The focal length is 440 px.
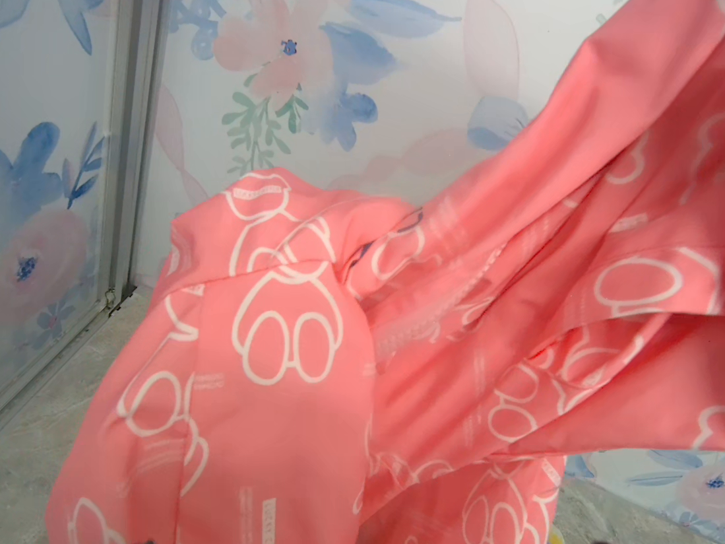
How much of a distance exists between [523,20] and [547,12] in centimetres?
2.2

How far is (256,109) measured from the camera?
503 millimetres

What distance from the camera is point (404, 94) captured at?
47.8cm

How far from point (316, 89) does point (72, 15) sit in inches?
8.46

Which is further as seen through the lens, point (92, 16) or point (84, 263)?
point (84, 263)

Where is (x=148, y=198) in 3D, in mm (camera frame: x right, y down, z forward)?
(-267, -83, 569)

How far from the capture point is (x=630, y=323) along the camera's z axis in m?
0.149

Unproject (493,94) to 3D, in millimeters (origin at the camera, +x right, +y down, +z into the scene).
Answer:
(135, -167, 468)

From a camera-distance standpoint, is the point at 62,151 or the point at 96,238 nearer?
the point at 62,151

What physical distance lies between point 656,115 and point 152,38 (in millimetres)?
464

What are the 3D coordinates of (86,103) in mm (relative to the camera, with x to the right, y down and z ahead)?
(-268, -150, 450)

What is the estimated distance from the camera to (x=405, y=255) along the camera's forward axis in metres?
0.176

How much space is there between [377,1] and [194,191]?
28.8cm

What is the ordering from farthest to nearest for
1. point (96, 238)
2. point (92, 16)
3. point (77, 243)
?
point (96, 238) → point (77, 243) → point (92, 16)

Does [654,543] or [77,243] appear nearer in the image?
[77,243]

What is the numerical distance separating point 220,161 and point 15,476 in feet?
1.156

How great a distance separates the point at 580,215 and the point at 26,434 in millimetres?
488

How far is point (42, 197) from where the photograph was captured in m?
0.433

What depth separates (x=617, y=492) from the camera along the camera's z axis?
2.298ft

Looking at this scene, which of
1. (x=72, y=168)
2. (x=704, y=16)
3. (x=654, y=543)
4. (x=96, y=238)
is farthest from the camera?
(x=654, y=543)

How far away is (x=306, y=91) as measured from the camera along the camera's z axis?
489 millimetres

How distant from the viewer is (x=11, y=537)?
1.126ft

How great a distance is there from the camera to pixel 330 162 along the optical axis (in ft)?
1.706
